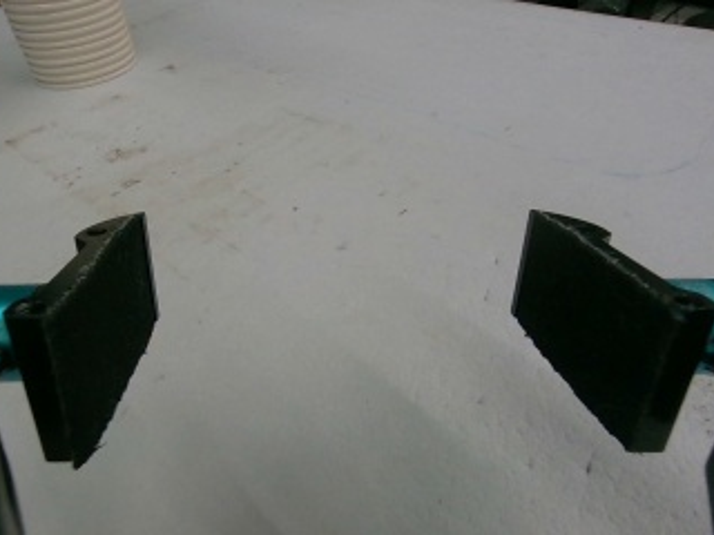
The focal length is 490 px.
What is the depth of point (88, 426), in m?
0.074
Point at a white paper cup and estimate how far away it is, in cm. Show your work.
Location: (72, 32)
Opposite edges: (21, 44), (132, 44)
Apparent size = 132 - 21 = 111 px
Actual size ≈ 6.9 cm
Depth = focal length · actual size / apparent size = 490 · 6.9 / 111 = 30.5 cm
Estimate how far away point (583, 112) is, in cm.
24.5
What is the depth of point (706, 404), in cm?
12.4
